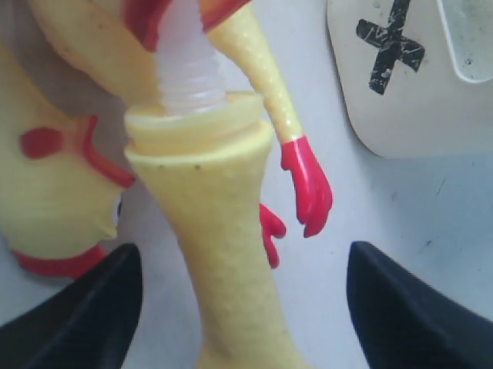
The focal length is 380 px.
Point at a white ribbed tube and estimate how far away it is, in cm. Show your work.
Pixel: (192, 88)
Opposite edges: (157, 62), (215, 49)
Apparent size = sqrt((215 - 157)^2 + (62 - 49)^2) = 59 px
Real size ≈ 1.5 cm
Depth = focal length * real size / apparent size = 380 * 1.5 / 59 = 9.7 cm
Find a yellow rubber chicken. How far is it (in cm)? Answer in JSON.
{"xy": [60, 190], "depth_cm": 15.2}
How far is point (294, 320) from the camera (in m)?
0.250
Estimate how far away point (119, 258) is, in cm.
10.3
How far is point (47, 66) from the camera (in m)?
0.193
